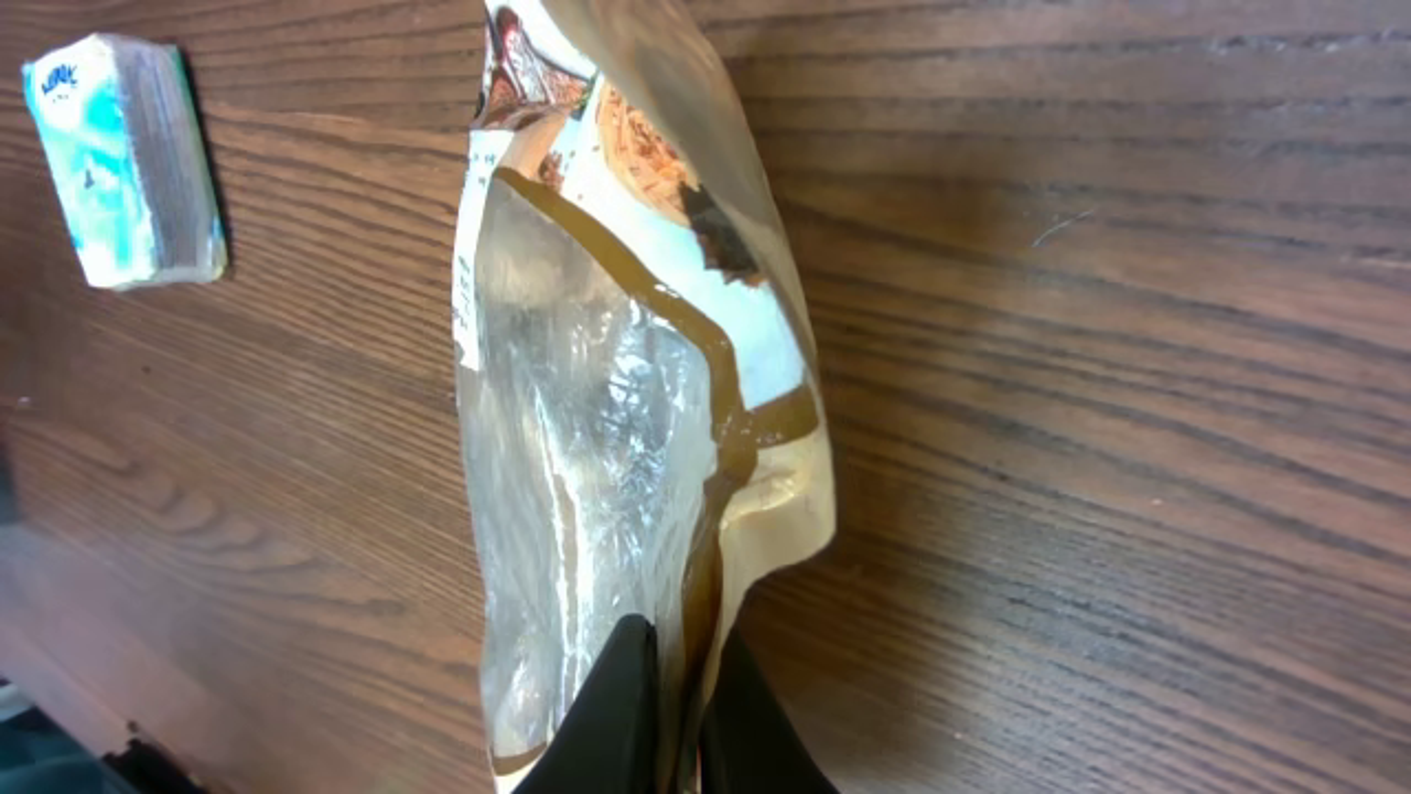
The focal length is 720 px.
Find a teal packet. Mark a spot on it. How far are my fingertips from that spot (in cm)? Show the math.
Where the fingertips would meet: pixel (697, 656), depth ~ 9.5 cm
Teal packet: pixel (104, 87), depth ~ 21.6 cm
Ahead = object depth - fingertip depth = 21.6 - 9.5 = 12.1 cm
Right of the fingertips ~ -18.1 cm
Down from the fingertips ~ -12.8 cm
Total distance = sqrt(ahead**2 + right**2 + down**2) = sqrt(12.1**2 + (-18.1)**2 + (-12.8)**2) = 25.3 cm
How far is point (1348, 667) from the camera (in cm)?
12.5
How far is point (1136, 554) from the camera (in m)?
0.137
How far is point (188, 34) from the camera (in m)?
0.231
